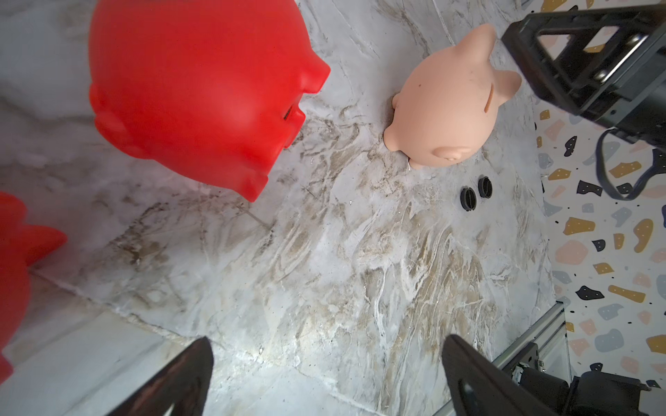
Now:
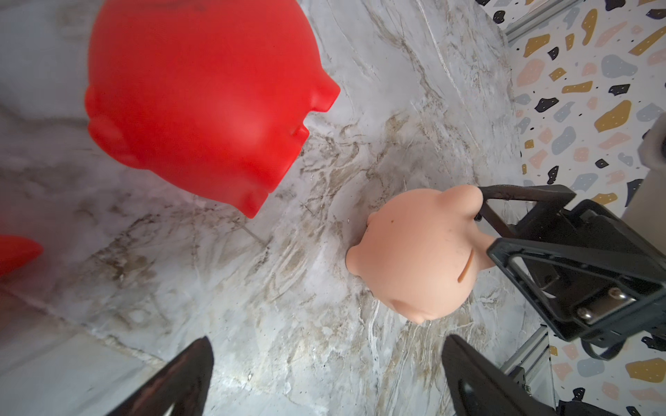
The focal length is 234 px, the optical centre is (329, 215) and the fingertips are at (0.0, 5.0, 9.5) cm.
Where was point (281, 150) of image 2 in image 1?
[272, 133]
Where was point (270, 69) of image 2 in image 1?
[256, 54]
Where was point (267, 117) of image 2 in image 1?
[257, 101]
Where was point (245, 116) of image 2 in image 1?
[236, 102]
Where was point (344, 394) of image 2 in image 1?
[352, 367]
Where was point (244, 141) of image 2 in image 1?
[236, 126]
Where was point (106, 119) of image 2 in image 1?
[110, 113]
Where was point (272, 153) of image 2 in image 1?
[264, 136]
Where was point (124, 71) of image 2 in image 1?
[120, 67]
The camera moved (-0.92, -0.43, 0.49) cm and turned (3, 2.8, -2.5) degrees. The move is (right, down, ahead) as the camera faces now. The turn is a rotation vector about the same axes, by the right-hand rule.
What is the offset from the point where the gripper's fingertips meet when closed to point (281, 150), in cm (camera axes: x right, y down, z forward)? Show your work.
In image 1: (272, 133)
Lens distortion: small
Corrected for the turn = (272, 133) rotated by (-3, -2.8, 2.5) degrees = (264, 143)
Shift in x = 264 - 281 = -17 px
Pixels from centre = 264 - 329 = -65 px
Depth = (focal length * move right - pixels from centre * move ahead) / shift = (234 * (-0.92) - (-65) * 0.49) / (-17) = (-215.28 - (-31.85)) / (-17) = -183.43 / (-17) = 10.8 cm
Right of the camera ≈ -2.2 cm
Down from the camera ≈ -2.8 cm
Offset = (right, down, depth) - fingertips = (-2.2, -2.8, 10.8) - (0.0, 5.0, 9.5) = (-2.2, -7.8, 1.3) cm
If I closed now, would that point be between the fingertips? no
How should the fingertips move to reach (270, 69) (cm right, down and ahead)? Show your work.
In image 1: (256, 54)
Lens distortion: small
Corrected for the turn = (256, 54) rotated by (-3, -2.8, 2.5) degrees = (253, 66)
Shift in x = 253 - 270 = -17 px
Pixels from centre = 253 - 329 = -76 px
Depth = (focal length * move right - pixels from centre * move ahead) / shift = (234 * (-0.92) - (-76) * 0.49) / (-17) = (-215.28 - (-37.24)) / (-17) = -178.04 / (-17) = 10.5 cm
Right of the camera ≈ -2.6 cm
Down from the camera ≈ -6.1 cm
Offset = (right, down, depth) - fingertips = (-2.6, -6.1, 10.5) - (0.0, 5.0, 9.5) = (-2.6, -11.1, 1.0) cm
If I closed now, would that point be between the fingertips? no
